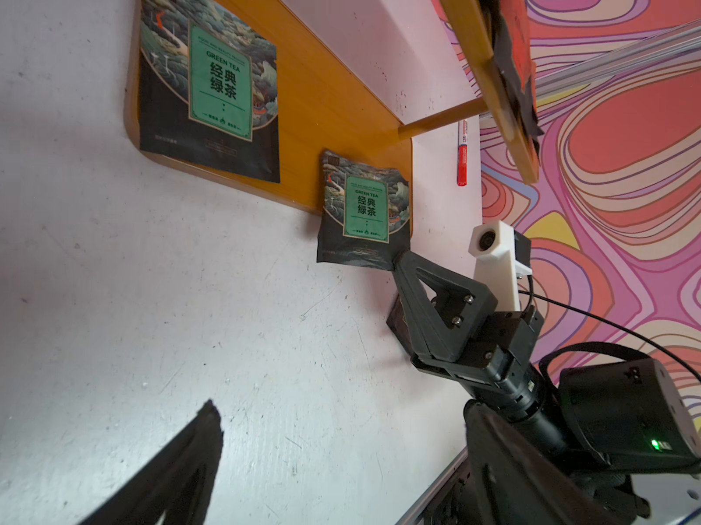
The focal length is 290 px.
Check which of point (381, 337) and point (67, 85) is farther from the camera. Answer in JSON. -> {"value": "point (381, 337)"}
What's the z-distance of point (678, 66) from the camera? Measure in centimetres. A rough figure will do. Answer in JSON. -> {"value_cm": 58}
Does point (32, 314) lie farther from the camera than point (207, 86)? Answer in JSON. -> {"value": false}
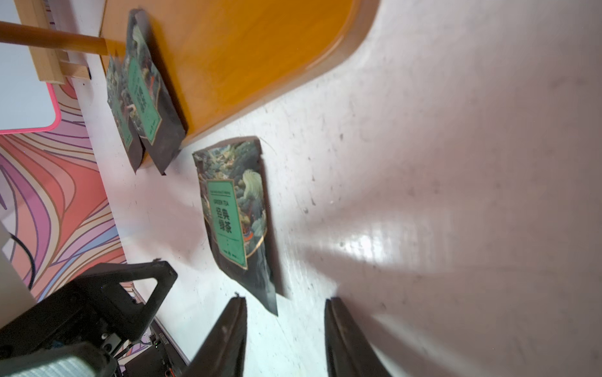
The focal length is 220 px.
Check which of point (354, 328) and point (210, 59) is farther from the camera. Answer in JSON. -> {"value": "point (210, 59)"}
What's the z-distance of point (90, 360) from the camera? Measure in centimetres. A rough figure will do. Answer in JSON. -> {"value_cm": 9}
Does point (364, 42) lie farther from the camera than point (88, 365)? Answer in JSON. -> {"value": false}
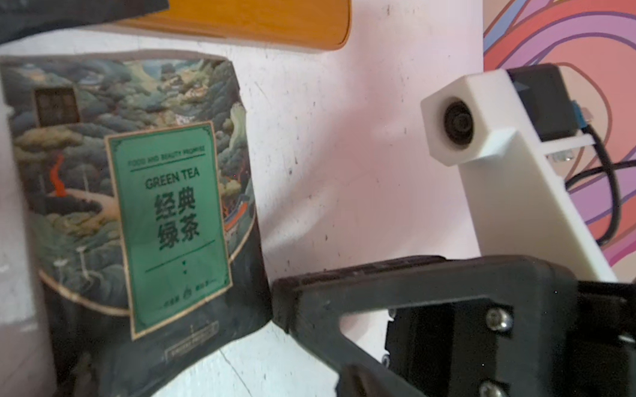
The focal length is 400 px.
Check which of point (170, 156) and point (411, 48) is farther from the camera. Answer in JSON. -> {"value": "point (411, 48)"}
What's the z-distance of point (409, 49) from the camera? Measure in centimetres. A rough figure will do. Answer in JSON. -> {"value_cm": 30}
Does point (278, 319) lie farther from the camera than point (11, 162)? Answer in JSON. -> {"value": true}
